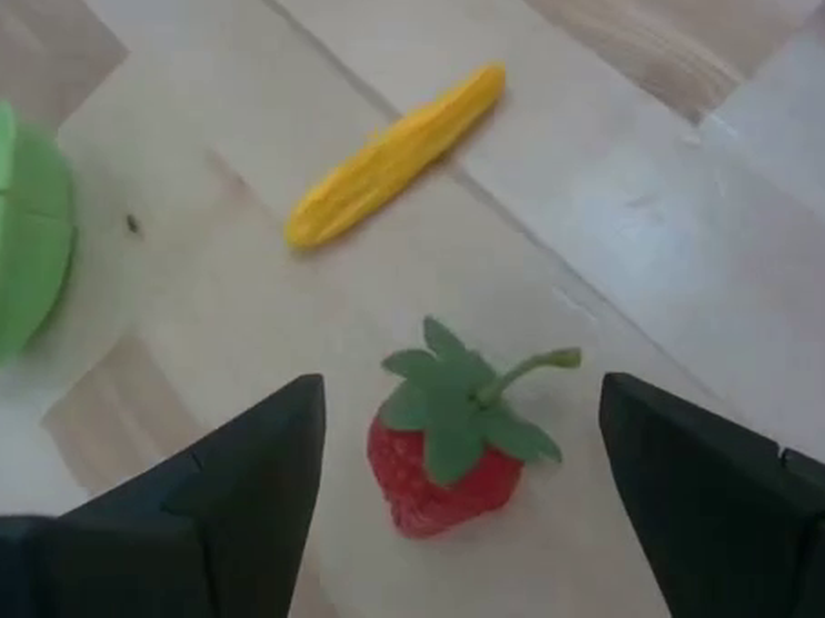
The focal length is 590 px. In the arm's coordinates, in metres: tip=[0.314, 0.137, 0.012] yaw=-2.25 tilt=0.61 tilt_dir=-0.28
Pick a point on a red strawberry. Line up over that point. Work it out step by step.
Red strawberry: at (453, 446)
Going straight down, the gripper lands at: (472, 396)
Offset right in the picture: about -0.002 m
Offset up in the picture: about -0.010 m
Picture right, in the arm's axes = (cos(yaw), sin(yaw)) = (cos(-2.25), sin(-2.25)) = (-0.628, -0.778)
Picture up, in the arm's axes = (-sin(yaw), cos(yaw)) = (0.778, -0.628)
Move = offset right * picture right + offset up * picture up = -0.002 * (-0.628, -0.778) + (-0.010) * (0.778, -0.628) = (-0.007, 0.008) m
Target = tip + move = (0.314, 0.137) + (-0.007, 0.008) = (0.307, 0.145) m
Length of the move = sqrt((-0.007)^2 + 0.008^2) = 0.011 m
Lined up to begin with (within 0.02 m)? 0.011 < 0.02, so yes
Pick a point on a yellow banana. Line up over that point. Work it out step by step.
Yellow banana: at (377, 173)
Going straight down, the gripper lands at: (472, 396)
Offset right in the picture: about -0.026 m
Offset up in the picture: about 0.056 m
Picture right, in the arm's axes = (cos(yaw), sin(yaw)) = (cos(-2.25), sin(-2.25)) = (-0.628, -0.778)
Picture up, in the arm's axes = (-sin(yaw), cos(yaw)) = (0.778, -0.628)
Move = offset right * picture right + offset up * picture up = -0.026 * (-0.628, -0.778) + 0.056 * (0.778, -0.628) = (0.060, -0.015) m
Target = tip + move = (0.314, 0.137) + (0.060, -0.015) = (0.374, 0.122) m
Length of the move = sqrt(0.060^2 + (-0.015)^2) = 0.062 m
Lined up to begin with (within 0.02 m)? 0.062 >= 0.02, so no
